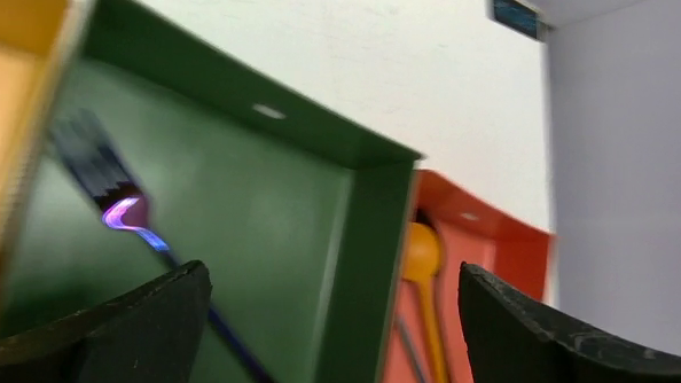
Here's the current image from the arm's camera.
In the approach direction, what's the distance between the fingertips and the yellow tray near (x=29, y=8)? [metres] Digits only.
0.076

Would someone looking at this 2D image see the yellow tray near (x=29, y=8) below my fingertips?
no

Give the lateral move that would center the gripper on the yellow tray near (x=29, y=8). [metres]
0.108 to the left

